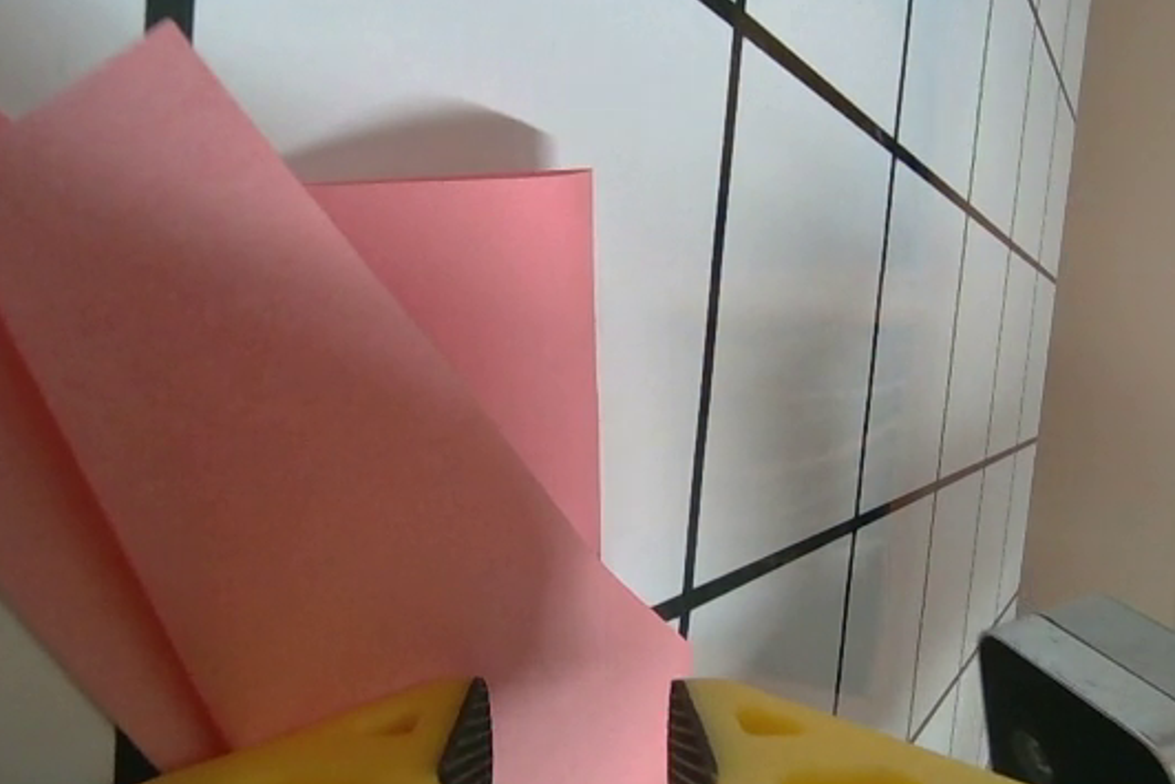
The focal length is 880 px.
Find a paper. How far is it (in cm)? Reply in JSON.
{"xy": [341, 537], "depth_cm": 7.8}
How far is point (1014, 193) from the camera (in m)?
0.387
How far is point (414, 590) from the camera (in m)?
0.084
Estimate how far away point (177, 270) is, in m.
0.065
